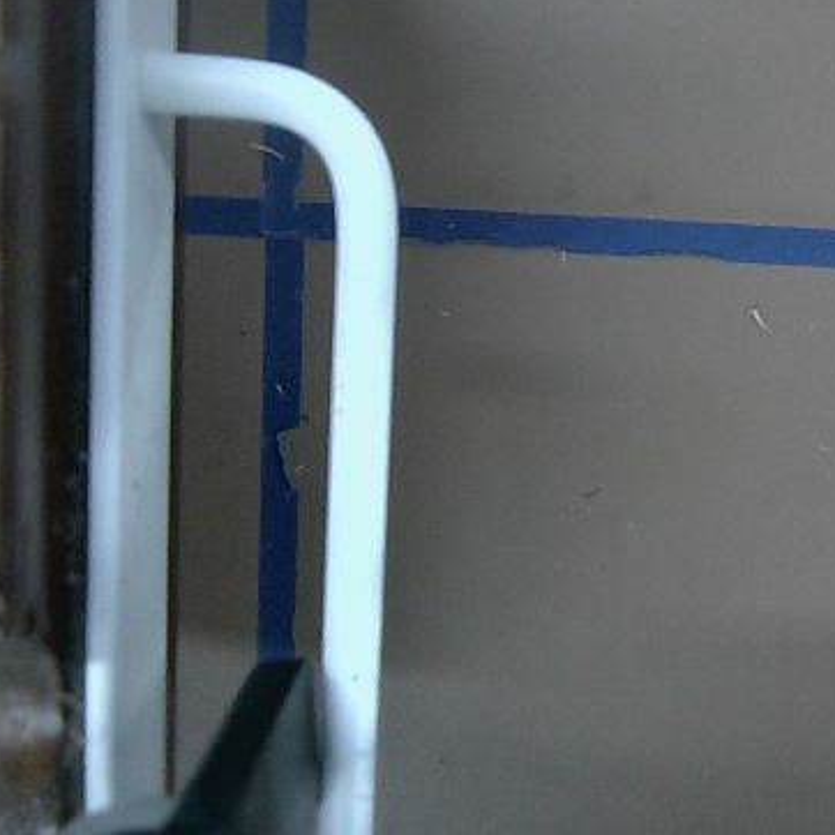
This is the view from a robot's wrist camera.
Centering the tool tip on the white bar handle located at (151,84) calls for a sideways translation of 2 inches left.
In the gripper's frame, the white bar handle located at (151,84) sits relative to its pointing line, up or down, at 3 inches up.
